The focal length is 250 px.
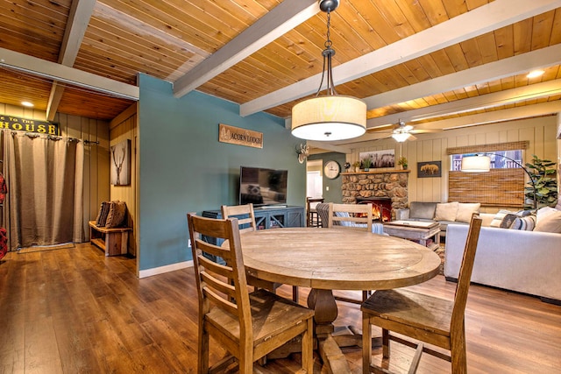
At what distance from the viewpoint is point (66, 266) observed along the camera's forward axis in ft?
11.3

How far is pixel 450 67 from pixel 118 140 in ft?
17.7

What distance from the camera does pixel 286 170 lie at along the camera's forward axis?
4.63 meters

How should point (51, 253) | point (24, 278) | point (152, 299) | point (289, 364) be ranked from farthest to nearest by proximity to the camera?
point (51, 253) → point (24, 278) → point (152, 299) → point (289, 364)

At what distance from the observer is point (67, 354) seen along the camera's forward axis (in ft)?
5.48

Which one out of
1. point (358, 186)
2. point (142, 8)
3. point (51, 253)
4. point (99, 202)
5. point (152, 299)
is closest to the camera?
point (142, 8)

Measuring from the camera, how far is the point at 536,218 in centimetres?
301

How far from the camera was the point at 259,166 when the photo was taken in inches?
179

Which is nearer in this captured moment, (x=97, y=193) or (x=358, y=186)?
(x=97, y=193)

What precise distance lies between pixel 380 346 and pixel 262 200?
2.78m

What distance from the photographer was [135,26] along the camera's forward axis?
7.29 ft

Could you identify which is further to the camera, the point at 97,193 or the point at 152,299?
the point at 97,193

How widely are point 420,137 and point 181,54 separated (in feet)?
18.5

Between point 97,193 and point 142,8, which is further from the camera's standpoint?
point 97,193

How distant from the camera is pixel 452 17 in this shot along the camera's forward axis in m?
2.04

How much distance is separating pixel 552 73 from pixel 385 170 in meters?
3.55

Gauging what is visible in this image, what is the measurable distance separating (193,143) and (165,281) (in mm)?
1887

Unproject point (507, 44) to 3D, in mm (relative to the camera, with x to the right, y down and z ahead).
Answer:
(2250, -1414, 2477)

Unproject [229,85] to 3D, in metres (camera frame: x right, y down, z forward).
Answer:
(-0.71, -1.41, 3.48)

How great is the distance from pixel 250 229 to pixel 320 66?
2.01 meters

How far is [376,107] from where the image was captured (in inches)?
153

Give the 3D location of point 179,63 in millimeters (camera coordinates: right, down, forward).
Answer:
(-1168, -1426, 2889)

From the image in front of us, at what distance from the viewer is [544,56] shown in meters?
2.54
